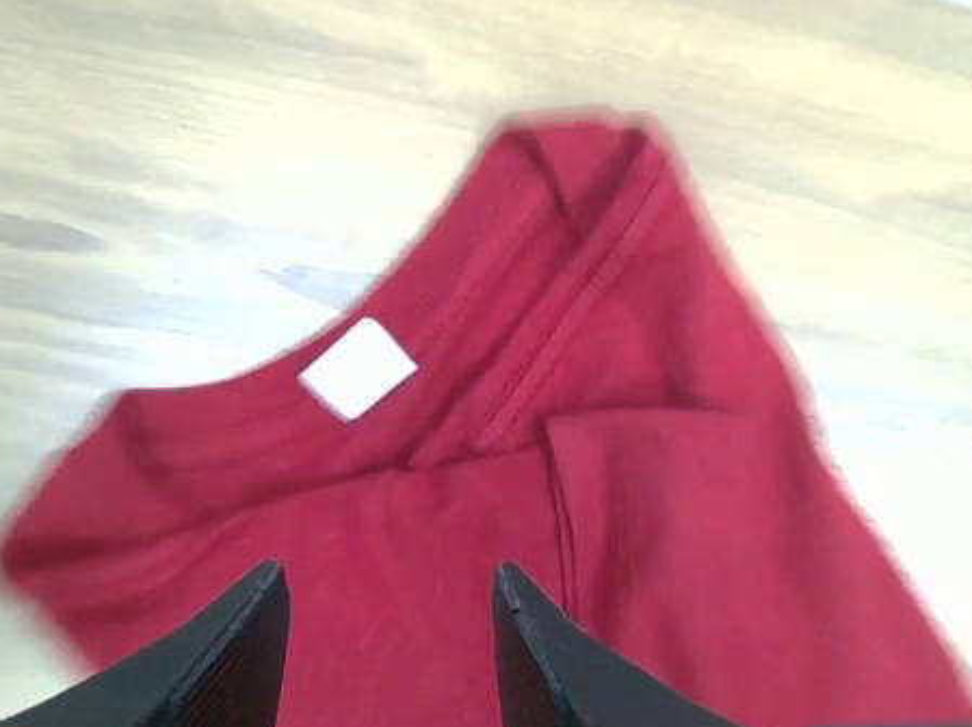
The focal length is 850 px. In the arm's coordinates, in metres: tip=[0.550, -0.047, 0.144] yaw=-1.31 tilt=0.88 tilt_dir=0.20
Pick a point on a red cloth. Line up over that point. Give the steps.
Red cloth: pixel (596, 427)
Spot straight below the gripper: (374, 540)
Gap right in the picture ≈ 0.069 m
Gap up in the picture ≈ 0.034 m
Picture right, in the arm's axes = (cos(yaw), sin(yaw)) = (cos(-1.31), sin(-1.31)) = (0.258, -0.966)
Picture up, in the arm's axes = (-sin(yaw), cos(yaw)) = (0.966, 0.258)
Move = gap right × picture right + gap up × picture up = 0.069 × (0.258, -0.966) + 0.034 × (0.966, 0.258) = (0.051, -0.058) m
Goal = tip + move = (0.550, -0.047) + (0.051, -0.058) = (0.601, -0.105) m
Distance to move = √(0.051² + (-0.058)²) = 0.077 m
Already lined up (within 0.02 m)? 0.077 ≥ 0.02, so no
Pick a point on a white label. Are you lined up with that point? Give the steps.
White label: pixel (364, 366)
Spot straight below the gripper: (374, 540)
Gap right in the picture ≈ -0.003 m
Gap up in the picture ≈ 0.054 m
Picture right, in the arm's axes = (cos(yaw), sin(yaw)) = (cos(-1.31), sin(-1.31)) = (0.258, -0.966)
Picture up, in the arm's axes = (-sin(yaw), cos(yaw)) = (0.966, 0.258)
Move = gap right × picture right + gap up × picture up = -0.003 × (0.258, -0.966) + 0.054 × (0.966, 0.258) = (0.051, 0.017) m
Goal = tip + move = (0.550, -0.047) + (0.051, 0.017) = (0.601, -0.030) m
Distance to move = √(0.051² + 0.017²) = 0.054 m
Lined up (within 0.02 m)? 0.054 ≥ 0.02, so no
